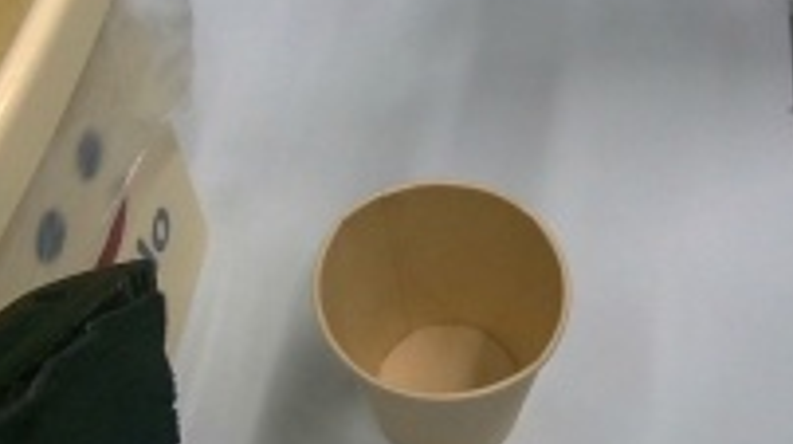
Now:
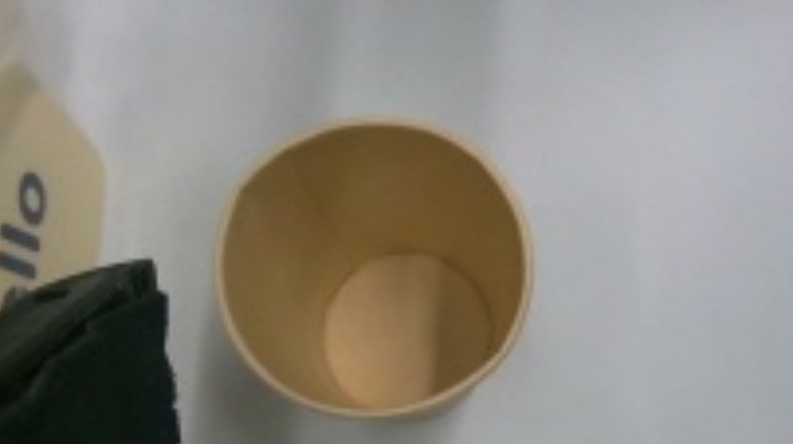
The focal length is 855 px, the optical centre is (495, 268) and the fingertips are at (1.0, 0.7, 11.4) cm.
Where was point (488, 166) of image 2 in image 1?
[542, 225]
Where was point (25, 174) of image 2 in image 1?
[160, 208]
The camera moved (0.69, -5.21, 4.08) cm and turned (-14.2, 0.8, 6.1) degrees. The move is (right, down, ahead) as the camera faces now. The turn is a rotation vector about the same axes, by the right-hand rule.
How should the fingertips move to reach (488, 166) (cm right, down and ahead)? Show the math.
Match in image 1: (542, 225)
Lens distortion: small
With the camera's turn undone = (542, 225) rotated by (14.2, -0.8, -6.1) degrees = (515, 1)
Parallax in y = 1 - 166 = -165 px
Pixels from centre = 1 - 268 = -267 px
Depth = (focal length · move down - pixels from centre · move ahead) / parallax = (855 · (-5.21) - (-267) · 4.08) / (-165) = (-4454.55 - (-1089.36)) / (-165) = -3365.19 / (-165) = 20.4 cm
Right of the camera = (x - centre x) · depth / focal length = (488 - 495) · 20.4 / 855 = -0.2 cm
Down from the camera = (y - centre y) · depth / focal length = (166 - 268) · 20.4 / 855 = -2.4 cm
From the fingertips = (right, down, depth) - fingertips = (-0.2, -2.4, 20.4) - (1.0, 0.7, 11.4) = (-1.2, -3.1, 9.0) cm
Between the fingers? no
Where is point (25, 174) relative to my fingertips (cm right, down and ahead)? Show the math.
Match in image 1: (160, 208)
Lens distortion: small
With the camera's turn undone = (160, 208) rotated by (14.2, -0.8, -6.1) degrees = (114, 26)
Parallax in y = 26 - 174 = -148 px
Pixels from centre = 26 - 268 = -242 px
Depth = (focal length · move down - pixels from centre · move ahead) / parallax = (855 · (-5.21) - (-242) · 4.08) / (-148) = (-4454.55 - (-987.36)) / (-148) = -3467.19 / (-148) = 23.4 cm
Right of the camera = (x - centre x) · depth / focal length = (25 - 495) · 23.4 / 855 = -12.9 cm
Down from the camera = (y - centre y) · depth / focal length = (174 - 268) · 23.4 / 855 = -2.6 cm
From the fingertips = (right, down, depth) - fingertips = (-12.9, -2.6, 23.4) - (1.0, 0.7, 11.4) = (-13.9, -3.3, 12.0) cm
Between the fingers? no
